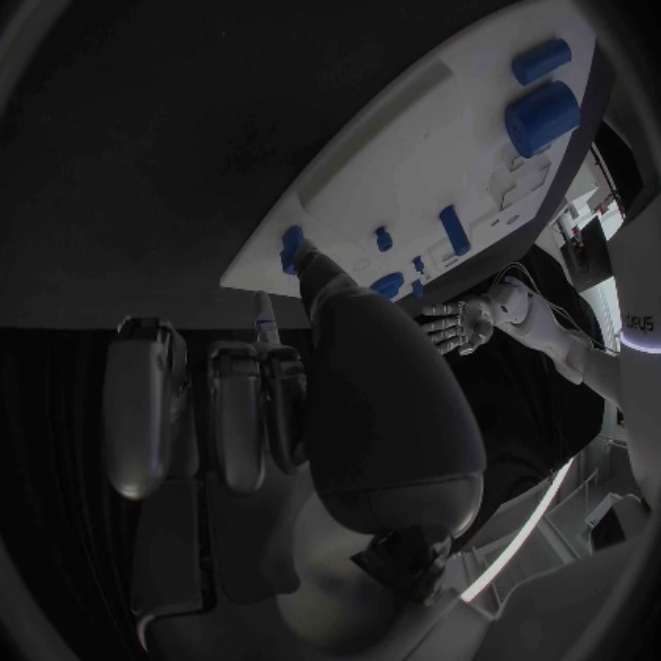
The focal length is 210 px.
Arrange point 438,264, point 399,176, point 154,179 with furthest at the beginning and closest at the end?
point 438,264, point 399,176, point 154,179

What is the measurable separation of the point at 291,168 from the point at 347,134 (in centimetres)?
4.0

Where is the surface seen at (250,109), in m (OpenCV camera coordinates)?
(-0.038, -0.088, 0.077)

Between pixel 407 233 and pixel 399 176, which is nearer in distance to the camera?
pixel 399 176

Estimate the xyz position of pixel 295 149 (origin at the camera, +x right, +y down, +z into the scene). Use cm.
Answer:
(-1.9, -8.7, 10.7)

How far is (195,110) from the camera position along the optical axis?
0.212ft

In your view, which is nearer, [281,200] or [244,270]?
[281,200]

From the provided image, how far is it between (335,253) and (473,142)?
0.148 meters

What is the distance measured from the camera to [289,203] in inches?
5.22

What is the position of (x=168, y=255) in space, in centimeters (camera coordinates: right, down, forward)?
(-12.8, -4.8, 13.2)

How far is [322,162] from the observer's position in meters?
0.111

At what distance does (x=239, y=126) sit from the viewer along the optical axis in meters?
0.082

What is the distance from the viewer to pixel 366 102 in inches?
3.59

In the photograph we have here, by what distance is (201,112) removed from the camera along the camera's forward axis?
0.067m

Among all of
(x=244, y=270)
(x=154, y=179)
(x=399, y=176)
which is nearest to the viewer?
(x=154, y=179)

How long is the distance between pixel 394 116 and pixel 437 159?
4.9cm

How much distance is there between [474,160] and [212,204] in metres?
0.201

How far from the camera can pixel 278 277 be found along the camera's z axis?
21.4cm

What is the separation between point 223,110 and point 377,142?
0.081 m

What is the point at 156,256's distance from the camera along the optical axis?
12.6 centimetres

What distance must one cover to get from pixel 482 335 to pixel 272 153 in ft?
1.688

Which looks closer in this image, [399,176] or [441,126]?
[441,126]

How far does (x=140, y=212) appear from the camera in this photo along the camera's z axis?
0.298 ft
